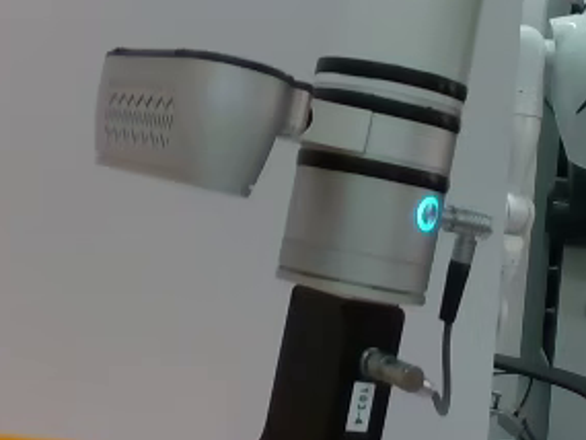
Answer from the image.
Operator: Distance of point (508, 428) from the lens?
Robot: 2557 mm
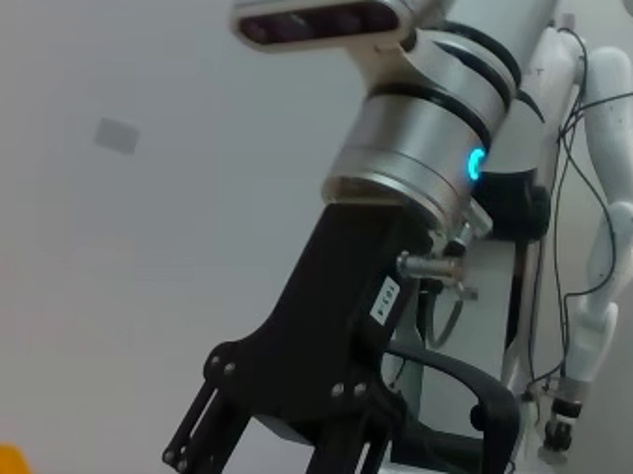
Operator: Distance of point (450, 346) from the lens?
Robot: 2580 mm
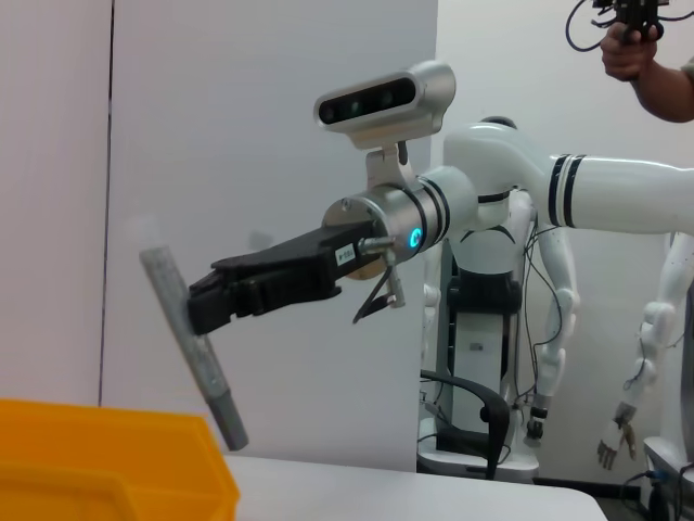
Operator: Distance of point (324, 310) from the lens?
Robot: 809 mm
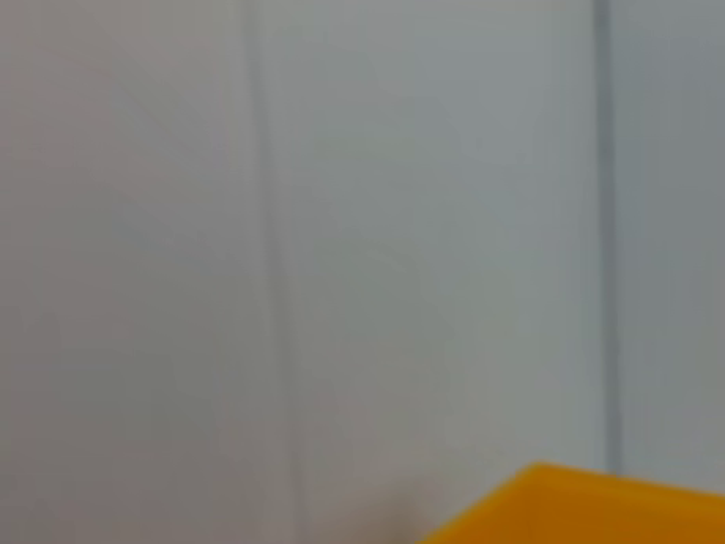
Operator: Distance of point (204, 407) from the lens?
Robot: 455 mm
